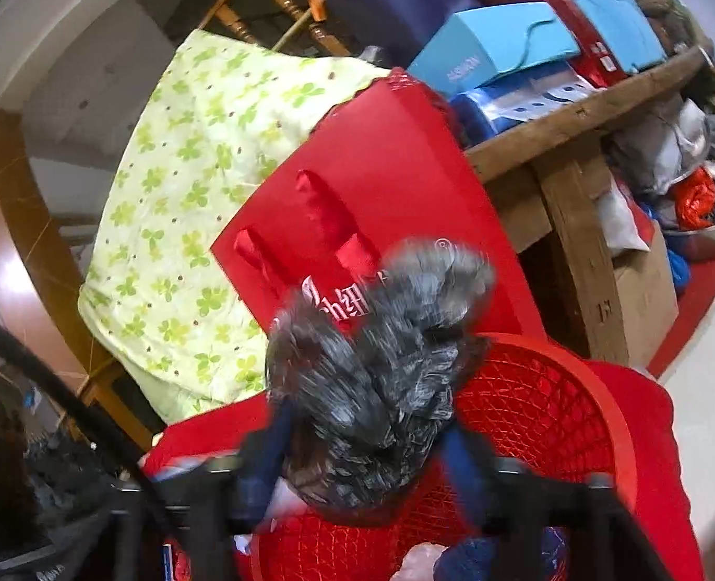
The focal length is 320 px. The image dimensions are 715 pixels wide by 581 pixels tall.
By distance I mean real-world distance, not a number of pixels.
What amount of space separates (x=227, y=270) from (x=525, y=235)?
16.33 inches

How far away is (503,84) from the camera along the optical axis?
35.8 centimetres

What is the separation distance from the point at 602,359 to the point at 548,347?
16.18 inches

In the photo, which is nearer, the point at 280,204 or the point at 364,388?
the point at 364,388

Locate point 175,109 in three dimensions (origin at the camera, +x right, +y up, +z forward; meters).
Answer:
(-0.724, 0.741, 0.986)

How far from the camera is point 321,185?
26.2 centimetres

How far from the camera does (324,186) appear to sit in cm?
26.3

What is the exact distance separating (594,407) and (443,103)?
1.304 ft

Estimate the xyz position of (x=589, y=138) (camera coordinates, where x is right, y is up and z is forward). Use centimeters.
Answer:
(36.3, 25.2, 36.7)

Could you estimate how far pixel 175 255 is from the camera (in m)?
1.053

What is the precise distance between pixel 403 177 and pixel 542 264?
1.137ft

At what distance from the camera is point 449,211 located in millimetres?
225

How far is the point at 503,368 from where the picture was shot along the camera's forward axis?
0.688 ft

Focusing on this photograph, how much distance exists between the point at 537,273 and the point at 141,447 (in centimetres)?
143.6

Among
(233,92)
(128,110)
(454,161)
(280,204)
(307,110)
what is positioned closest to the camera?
(454,161)

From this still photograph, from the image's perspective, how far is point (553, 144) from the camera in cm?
32.5

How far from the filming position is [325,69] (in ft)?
1.866

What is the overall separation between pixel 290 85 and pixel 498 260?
64.9 centimetres

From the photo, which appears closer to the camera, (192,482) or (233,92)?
(192,482)

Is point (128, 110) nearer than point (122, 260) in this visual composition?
No

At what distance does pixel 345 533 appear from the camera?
8.16 inches

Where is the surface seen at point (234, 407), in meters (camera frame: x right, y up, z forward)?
(-0.346, -0.323, 0.808)

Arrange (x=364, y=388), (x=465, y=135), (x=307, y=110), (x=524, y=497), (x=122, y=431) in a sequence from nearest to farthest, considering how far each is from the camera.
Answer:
(x=524, y=497)
(x=364, y=388)
(x=465, y=135)
(x=307, y=110)
(x=122, y=431)
